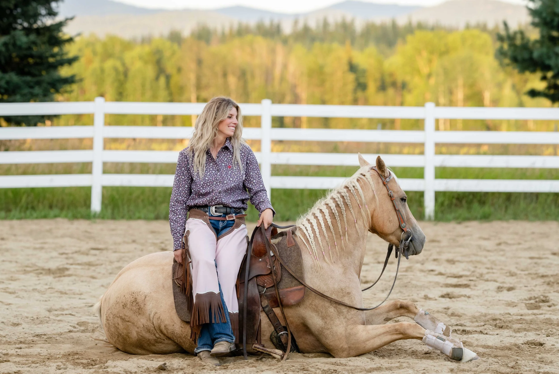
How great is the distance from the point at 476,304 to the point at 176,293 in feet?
12.0

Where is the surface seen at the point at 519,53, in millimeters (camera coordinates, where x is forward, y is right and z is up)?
(23156, 4956, 2768)

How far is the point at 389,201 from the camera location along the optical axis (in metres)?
7.11

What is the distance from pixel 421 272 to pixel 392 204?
509cm

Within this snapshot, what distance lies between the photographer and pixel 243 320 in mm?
6727

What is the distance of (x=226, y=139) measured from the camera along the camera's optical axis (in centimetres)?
724

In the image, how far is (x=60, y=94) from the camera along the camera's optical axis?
82.7ft

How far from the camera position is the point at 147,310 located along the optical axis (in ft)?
22.7

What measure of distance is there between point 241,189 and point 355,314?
3.72 feet

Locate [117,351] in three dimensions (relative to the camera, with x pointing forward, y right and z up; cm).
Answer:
(738, -107, -108)

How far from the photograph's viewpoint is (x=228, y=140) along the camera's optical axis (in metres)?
7.22

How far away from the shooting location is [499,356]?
22.0 feet

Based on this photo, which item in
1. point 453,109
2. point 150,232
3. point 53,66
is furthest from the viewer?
point 53,66

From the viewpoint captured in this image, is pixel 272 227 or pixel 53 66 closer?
pixel 272 227

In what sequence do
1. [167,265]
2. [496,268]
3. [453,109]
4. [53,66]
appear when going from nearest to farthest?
[167,265] < [496,268] < [453,109] < [53,66]

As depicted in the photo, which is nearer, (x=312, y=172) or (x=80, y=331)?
(x=80, y=331)

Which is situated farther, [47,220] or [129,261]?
[47,220]

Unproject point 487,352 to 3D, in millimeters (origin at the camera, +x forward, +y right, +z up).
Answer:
(6902, 1283, -1018)

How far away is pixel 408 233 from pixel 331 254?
523 millimetres

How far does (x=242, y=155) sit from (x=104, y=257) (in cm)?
645

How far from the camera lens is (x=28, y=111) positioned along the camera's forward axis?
19.4m

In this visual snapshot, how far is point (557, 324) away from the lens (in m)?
8.18

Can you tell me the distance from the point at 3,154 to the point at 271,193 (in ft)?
15.3
